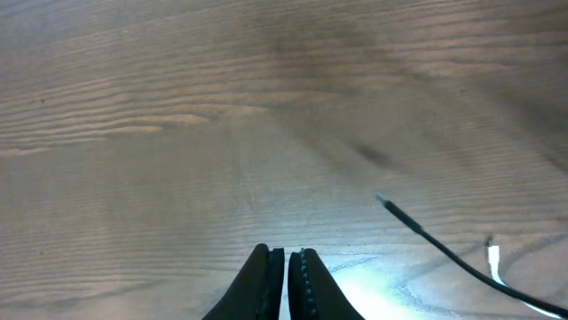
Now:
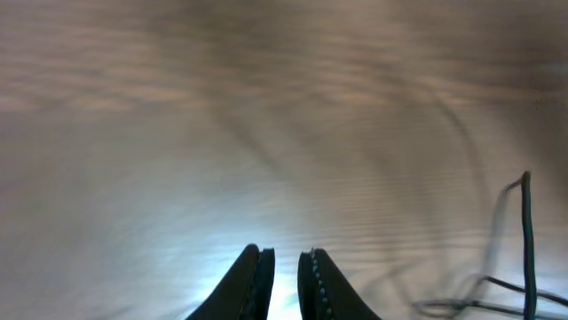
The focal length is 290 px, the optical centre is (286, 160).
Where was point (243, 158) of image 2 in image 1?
[359, 139]
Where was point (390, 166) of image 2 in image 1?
[513, 132]
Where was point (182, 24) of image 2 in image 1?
[298, 40]
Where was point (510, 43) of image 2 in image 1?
out of view
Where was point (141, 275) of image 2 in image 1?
[284, 242]
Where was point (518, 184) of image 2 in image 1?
out of view
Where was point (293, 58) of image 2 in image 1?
[393, 46]
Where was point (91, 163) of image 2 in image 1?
[243, 155]
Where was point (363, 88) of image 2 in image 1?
[469, 59]
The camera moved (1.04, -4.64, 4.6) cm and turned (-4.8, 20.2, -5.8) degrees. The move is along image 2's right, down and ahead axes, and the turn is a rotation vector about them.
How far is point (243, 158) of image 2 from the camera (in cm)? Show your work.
In image 1: (359, 139)
Lens distortion: small
Without the rotation = (359, 139) rotated by (4.8, -20.2, 5.8) degrees = (258, 117)
Shift in y = 117 - 158 = -41 px
Pixels from centre = 117 - 160 = -43 px
Depth = (focal length * move down - pixels from centre * move ahead) / shift = (290 * (-4.64) - (-43) * 4.6) / (-41) = (-1345.6 - (-197.8)) / (-41) = -1147.8 / (-41) = 28.0 cm
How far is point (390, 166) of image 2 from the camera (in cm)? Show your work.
In image 1: (513, 132)
Lens distortion: small
Without the rotation = (513, 132) rotated by (4.8, -20.2, 5.8) degrees = (383, 129)
Shift in y = 129 - 166 = -37 px
Pixels from centre = 129 - 160 = -31 px
Depth = (focal length * move down - pixels from centre * move ahead) / shift = (290 * (-4.64) - (-31) * 4.6) / (-37) = (-1345.6 - (-142.6)) / (-37) = -1203 / (-37) = 32.5 cm
